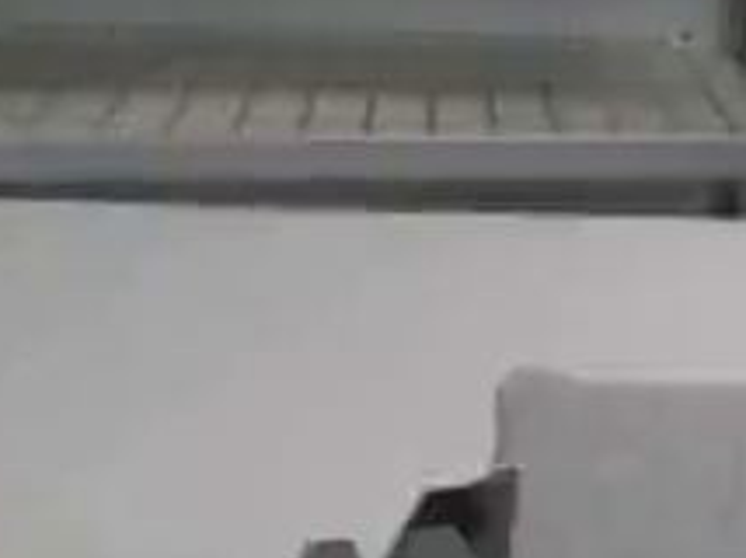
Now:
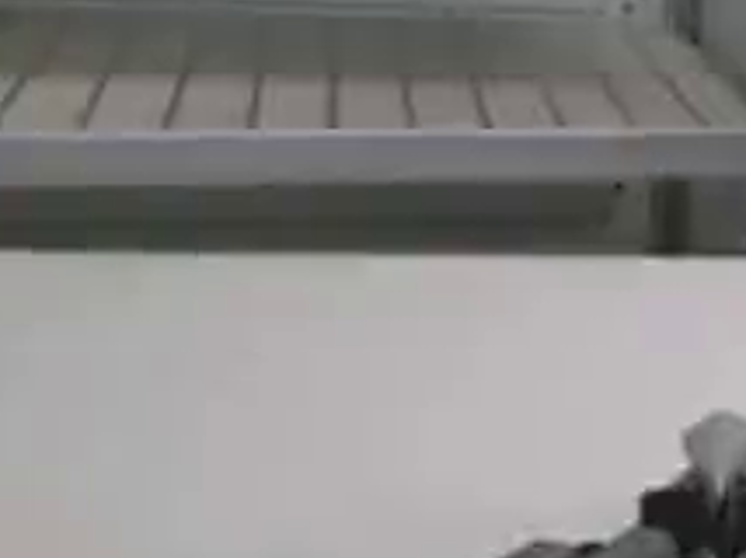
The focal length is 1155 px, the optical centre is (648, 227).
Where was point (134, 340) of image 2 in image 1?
[291, 259]
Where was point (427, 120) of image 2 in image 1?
[507, 127]
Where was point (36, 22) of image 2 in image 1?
[194, 52]
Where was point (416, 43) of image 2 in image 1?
[503, 67]
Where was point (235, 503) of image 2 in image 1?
[360, 350]
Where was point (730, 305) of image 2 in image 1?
[717, 249]
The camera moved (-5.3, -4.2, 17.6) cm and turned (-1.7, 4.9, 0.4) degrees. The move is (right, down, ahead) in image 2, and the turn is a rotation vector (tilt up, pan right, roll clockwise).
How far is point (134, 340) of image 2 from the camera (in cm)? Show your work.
Same point in image 1: (291, 259)
Lens distortion: small
Corrected for the turn = (291, 259) rotated by (1.7, -4.9, -0.4) degrees = (180, 228)
Parallax in y = 228 − 340 = -112 px
Pixels from centre = 228 − 227 = 1 px
Depth = (focal length × move down − pixels from centre × move ahead) / parallax = (1155 × (-4.2) − 1 × 17.6) / (-112) = (-4851 − 17.6) / (-112) = -4868.6 / (-112) = 43.5 cm
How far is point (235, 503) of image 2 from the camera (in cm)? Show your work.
Same point in image 1: (360, 350)
Lens distortion: small
Corrected for the turn = (360, 350) rotated by (1.7, -4.9, -0.4) degrees = (254, 321)
Parallax in y = 321 − 503 = -182 px
Pixels from centre = 321 − 227 = 94 px
Depth = (focal length × move down − pixels from centre × move ahead) / parallax = (1155 × (-4.2) − 94 × 17.6) / (-182) = (-4851 − 1654.4) / (-182) = -6505.4 / (-182) = 35.7 cm
